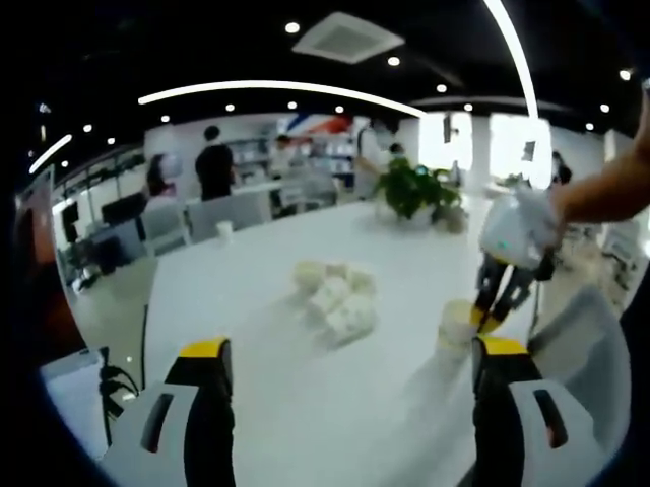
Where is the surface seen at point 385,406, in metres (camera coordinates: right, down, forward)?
(0.055, 0.225, 0.246)

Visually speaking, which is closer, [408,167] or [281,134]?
[408,167]

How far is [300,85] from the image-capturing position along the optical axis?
298.6 centimetres

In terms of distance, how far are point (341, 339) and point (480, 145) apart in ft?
19.504

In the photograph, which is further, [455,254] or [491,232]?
[455,254]

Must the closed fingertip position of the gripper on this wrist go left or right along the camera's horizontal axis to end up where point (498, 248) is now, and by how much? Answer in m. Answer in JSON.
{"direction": "right", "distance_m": 0.142}

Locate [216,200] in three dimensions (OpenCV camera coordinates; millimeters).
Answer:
(-797, -297, 1131)

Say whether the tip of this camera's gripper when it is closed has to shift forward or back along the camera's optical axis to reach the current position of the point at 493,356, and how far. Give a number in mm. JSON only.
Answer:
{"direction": "back", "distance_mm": 52}

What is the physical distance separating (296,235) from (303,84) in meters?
3.579

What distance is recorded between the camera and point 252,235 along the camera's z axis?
942 millimetres

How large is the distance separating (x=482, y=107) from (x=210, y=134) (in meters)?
5.895

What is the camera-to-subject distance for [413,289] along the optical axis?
0.515 metres

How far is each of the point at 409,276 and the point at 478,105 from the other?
5.988 metres

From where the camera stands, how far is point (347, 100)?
539.6 cm

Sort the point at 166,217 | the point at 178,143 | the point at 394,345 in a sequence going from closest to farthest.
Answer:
the point at 394,345
the point at 166,217
the point at 178,143

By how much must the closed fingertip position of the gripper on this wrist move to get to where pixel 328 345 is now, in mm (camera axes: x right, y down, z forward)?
(-31, 125, 242)

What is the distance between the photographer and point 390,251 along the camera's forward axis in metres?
0.730

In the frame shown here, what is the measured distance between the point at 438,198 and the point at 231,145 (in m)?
4.895

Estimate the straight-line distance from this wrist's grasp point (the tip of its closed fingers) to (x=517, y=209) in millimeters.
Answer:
181

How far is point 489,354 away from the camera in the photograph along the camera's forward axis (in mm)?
75

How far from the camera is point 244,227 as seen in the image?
4.109ft

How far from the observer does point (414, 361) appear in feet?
1.046

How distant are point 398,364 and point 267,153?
5.418 metres

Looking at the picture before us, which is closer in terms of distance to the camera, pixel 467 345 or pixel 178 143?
pixel 467 345

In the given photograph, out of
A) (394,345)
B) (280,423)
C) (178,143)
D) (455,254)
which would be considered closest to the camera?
(280,423)

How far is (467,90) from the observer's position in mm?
3227

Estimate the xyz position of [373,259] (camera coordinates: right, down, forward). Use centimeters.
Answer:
(8.3, 3.3, 67.8)
